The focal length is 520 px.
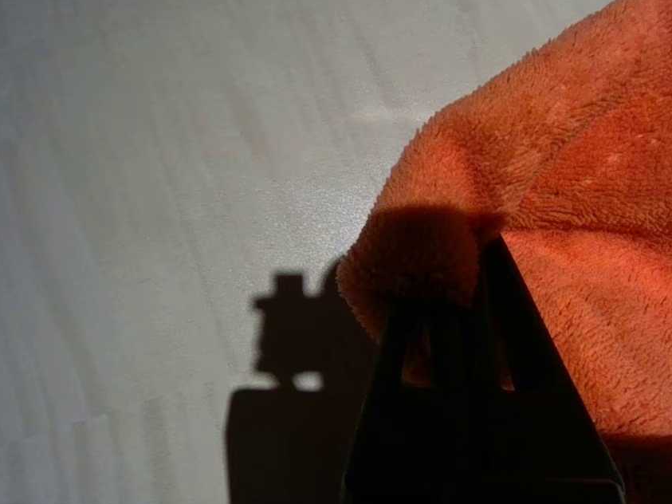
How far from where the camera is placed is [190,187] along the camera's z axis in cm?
18.2

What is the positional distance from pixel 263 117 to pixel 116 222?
60 mm

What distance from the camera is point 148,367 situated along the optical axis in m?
0.177

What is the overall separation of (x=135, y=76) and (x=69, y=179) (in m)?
0.042

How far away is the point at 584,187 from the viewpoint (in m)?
0.128

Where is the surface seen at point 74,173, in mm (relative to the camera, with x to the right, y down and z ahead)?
(-87, -27, 187)

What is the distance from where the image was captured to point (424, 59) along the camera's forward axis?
0.178 metres

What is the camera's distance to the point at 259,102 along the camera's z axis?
0.601 feet

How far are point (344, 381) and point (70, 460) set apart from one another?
0.298 feet

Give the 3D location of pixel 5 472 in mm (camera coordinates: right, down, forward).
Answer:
(-104, 70, 178)

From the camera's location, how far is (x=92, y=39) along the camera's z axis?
193mm

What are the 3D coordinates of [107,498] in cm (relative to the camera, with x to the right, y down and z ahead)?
(-7.2, 7.9, 17.4)

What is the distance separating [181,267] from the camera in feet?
0.589

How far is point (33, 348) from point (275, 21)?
0.448 feet

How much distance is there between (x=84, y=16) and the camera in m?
0.194

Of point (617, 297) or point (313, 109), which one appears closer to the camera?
point (617, 297)

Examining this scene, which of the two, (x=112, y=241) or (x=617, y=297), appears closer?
(x=617, y=297)

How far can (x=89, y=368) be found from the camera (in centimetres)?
17.9

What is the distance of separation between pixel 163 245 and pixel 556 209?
0.126 m

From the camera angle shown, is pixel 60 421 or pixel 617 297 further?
pixel 60 421

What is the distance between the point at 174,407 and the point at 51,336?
0.047 m
